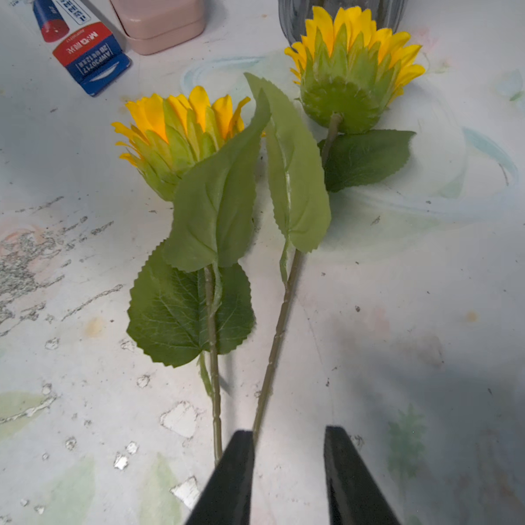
where's the sunflower at [354, 61] from the tool tip, lateral vertical and depth
Answer:
The move is 4 centimeters to the right, 12 centimeters up and 15 centimeters forward.
where's the pink case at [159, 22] from the tool tip, lateral vertical and depth
Answer:
The move is 10 centimeters to the left, 15 centimeters up and 23 centimeters forward.
